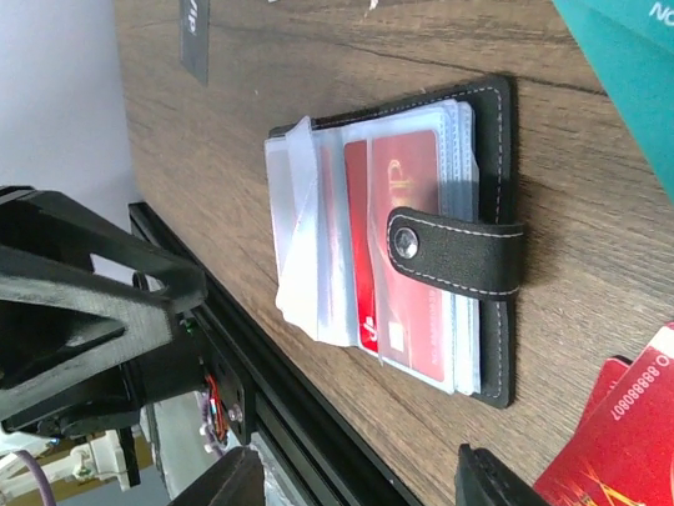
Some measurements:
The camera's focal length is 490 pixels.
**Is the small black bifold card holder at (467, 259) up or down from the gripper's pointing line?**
It's up.

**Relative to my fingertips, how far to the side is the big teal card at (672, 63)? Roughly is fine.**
Close to 7 cm to the right.

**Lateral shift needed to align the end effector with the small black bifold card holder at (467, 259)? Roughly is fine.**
About 3 cm to the right, I think.

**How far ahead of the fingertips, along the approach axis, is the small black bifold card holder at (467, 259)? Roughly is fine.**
That'd be 6 cm.

